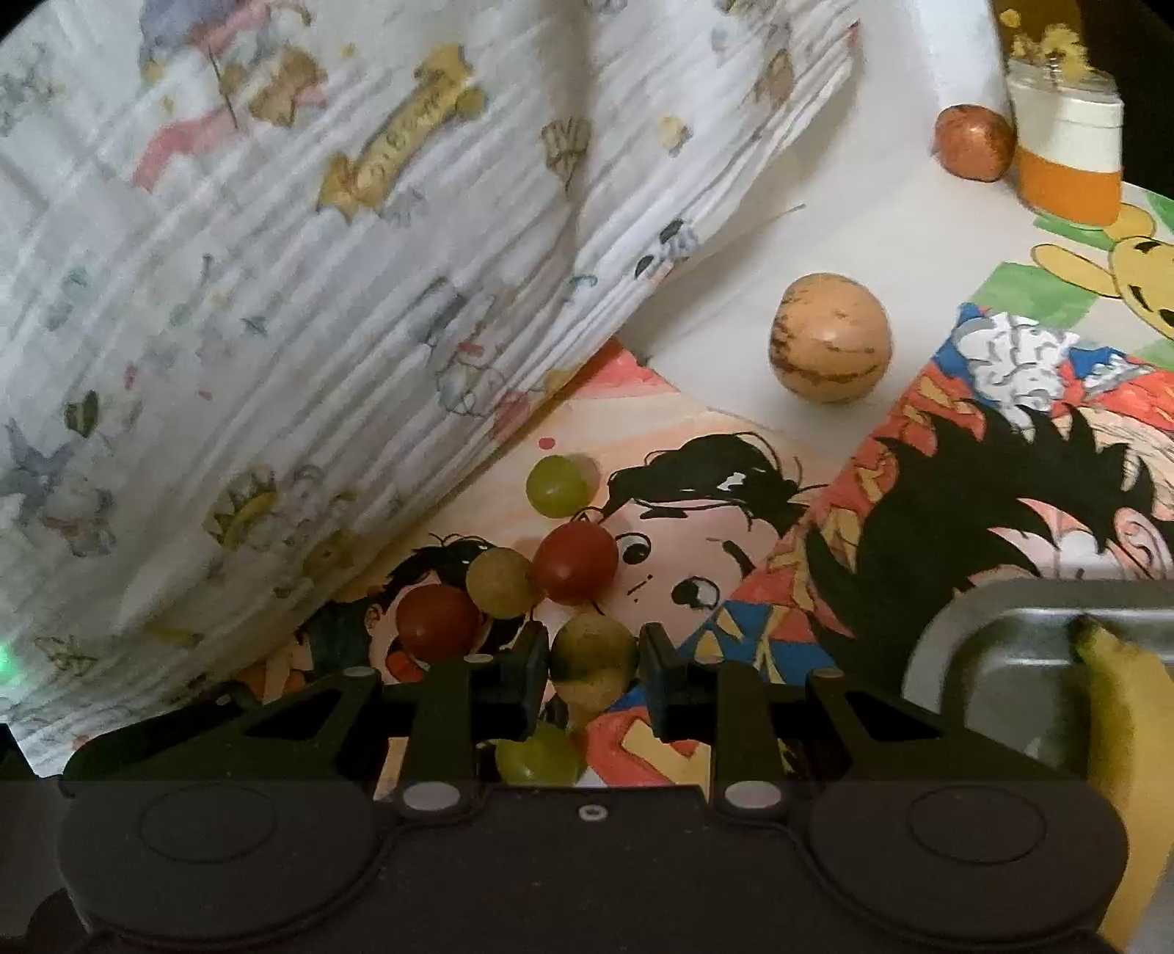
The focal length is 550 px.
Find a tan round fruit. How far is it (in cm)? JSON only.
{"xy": [501, 582], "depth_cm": 19.5}
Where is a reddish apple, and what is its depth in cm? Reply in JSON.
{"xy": [974, 141], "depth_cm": 24.6}
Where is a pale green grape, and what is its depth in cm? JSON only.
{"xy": [536, 760], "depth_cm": 14.3}
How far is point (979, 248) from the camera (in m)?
0.233
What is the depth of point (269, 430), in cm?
16.8
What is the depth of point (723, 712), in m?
0.076
